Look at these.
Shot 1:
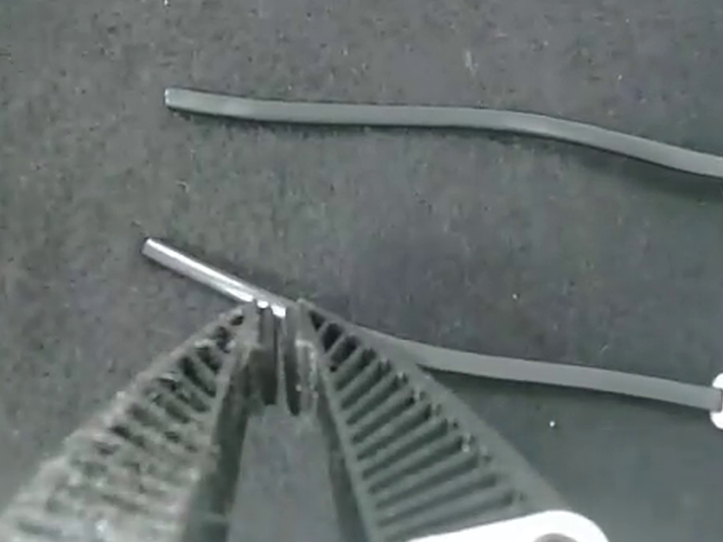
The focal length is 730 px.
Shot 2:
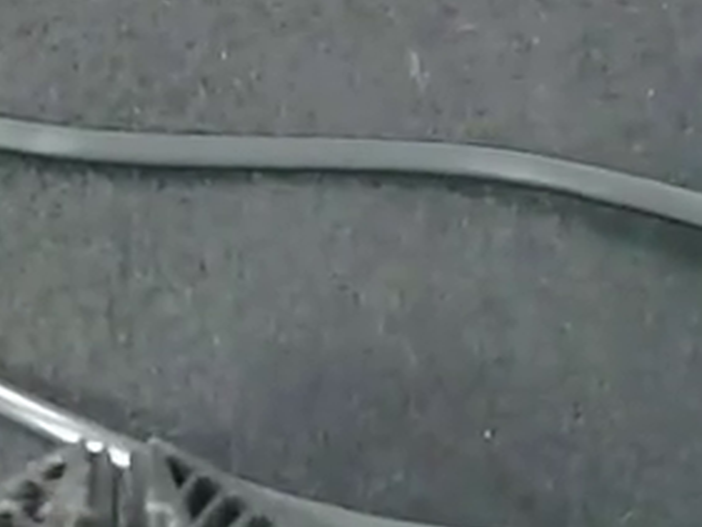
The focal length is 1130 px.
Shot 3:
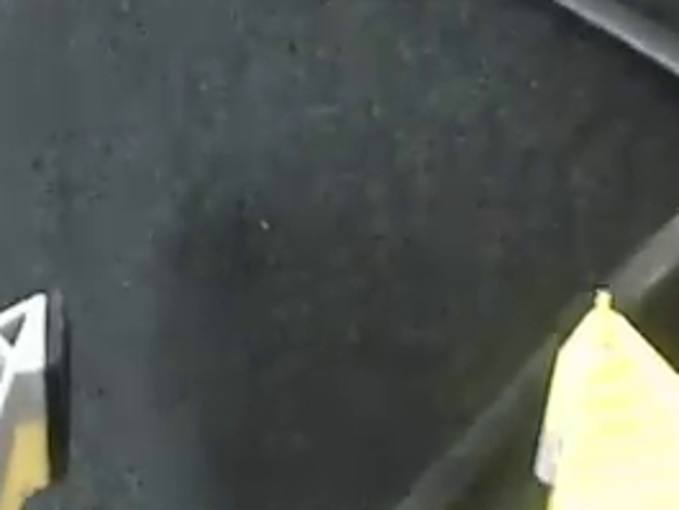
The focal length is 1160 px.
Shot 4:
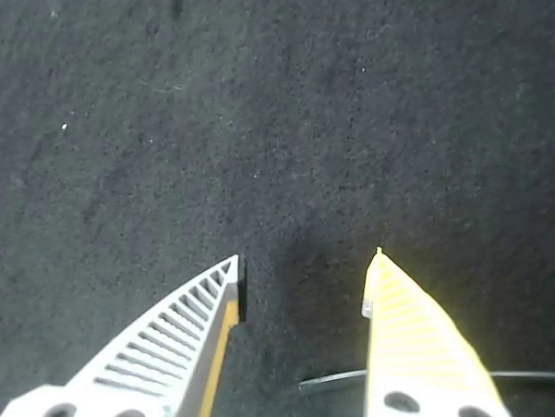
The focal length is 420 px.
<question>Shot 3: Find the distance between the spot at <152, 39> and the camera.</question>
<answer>14.7 cm</answer>
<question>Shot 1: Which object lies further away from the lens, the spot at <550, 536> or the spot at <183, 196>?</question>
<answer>the spot at <183, 196></answer>
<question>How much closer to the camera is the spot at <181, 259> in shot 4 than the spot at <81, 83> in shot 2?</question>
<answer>2.4 cm</answer>
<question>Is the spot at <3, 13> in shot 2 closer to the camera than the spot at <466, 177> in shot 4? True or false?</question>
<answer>false</answer>
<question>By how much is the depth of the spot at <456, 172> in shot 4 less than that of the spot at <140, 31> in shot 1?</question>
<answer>4.2 cm</answer>
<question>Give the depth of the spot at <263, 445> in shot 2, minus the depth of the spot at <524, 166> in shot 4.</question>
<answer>3.7 cm</answer>
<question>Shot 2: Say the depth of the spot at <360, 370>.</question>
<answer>16.8 cm</answer>
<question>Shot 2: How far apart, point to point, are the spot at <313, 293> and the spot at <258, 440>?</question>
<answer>2.4 cm</answer>
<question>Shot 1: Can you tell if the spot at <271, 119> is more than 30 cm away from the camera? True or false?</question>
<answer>false</answer>
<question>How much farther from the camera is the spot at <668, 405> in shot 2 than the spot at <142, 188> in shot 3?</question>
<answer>2.7 cm</answer>
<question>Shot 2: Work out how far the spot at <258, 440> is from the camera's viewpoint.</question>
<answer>16.3 cm</answer>
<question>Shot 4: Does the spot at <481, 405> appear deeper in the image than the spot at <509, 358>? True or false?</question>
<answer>false</answer>
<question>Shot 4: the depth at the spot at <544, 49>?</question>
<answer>12.5 cm</answer>
